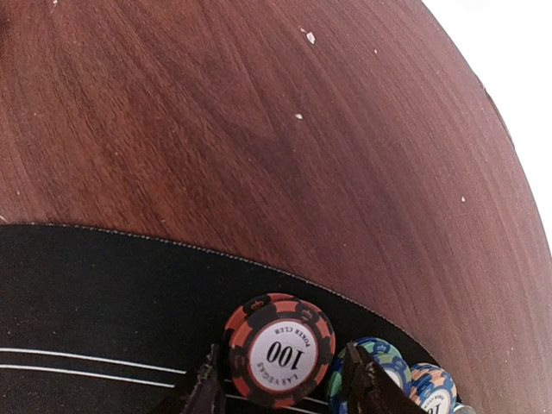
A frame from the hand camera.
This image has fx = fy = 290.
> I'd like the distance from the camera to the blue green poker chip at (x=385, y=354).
About 0.107m
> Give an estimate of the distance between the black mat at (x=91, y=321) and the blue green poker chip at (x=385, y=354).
About 0.114m
